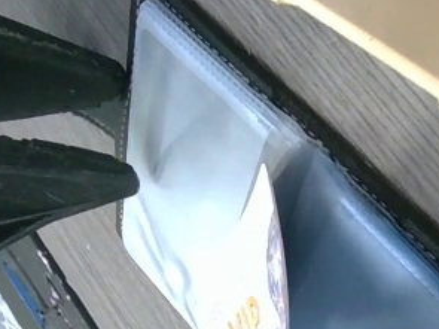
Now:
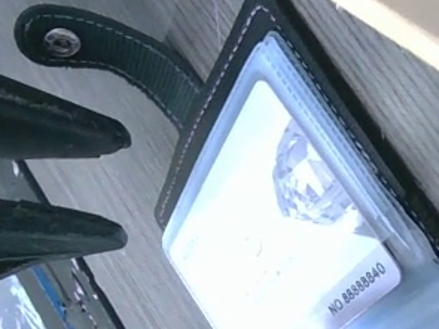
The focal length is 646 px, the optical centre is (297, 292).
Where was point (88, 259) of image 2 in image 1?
[59, 259]
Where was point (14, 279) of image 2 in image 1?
out of view
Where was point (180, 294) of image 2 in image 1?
[139, 277]
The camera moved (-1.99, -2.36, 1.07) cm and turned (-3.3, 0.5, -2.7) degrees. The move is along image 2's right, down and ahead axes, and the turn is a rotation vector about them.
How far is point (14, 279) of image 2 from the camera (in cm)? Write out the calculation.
In image 1: out of view, so can't triangulate
Depth ≈ 41.8 cm
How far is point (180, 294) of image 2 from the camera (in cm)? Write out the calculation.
In image 1: (139, 277)
Lens distortion: small
Without the rotation = (139, 277) rotated by (3.3, -0.5, 2.7) degrees = (134, 232)
Shift in y = 232 − 294 = -62 px
Pixels from centre = 232 − 292 = -60 px
Depth = (focal length × move down − pixels from centre × move ahead) ÷ shift = (646 × (-2.36) − (-60) × 1.07) ÷ (-62) = (-1524.56 − (-64.2)) ÷ (-62) = -1460.36 ÷ (-62) = 23.6 cm
